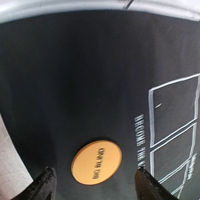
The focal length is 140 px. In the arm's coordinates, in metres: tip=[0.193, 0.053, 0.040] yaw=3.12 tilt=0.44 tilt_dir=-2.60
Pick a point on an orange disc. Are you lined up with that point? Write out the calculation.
Orange disc: at (96, 161)
Spot straight below the gripper: (86, 159)
Offset right in the picture ≈ 0.009 m
Offset up in the picture ≈ -0.005 m
Picture right, in the arm's axes = (cos(yaw), sin(yaw)) = (cos(3.12), sin(3.12)) = (-1.000, 0.022)
Picture up, in the arm's axes = (-sin(yaw), cos(yaw)) = (-0.022, -1.000)
Move = offset right * picture right + offset up * picture up = 0.009 * (-1.000, 0.022) + (-0.005) * (-0.022, -1.000) = (-0.009, 0.005) m
Goal = tip + move = (0.193, 0.053) + (-0.009, 0.005) = (0.184, 0.058) m
Length of the move = sqrt((-0.009)^2 + 0.005^2) = 0.010 m
Lined up (within 0.02 m)? 0.010 < 0.02, so yes
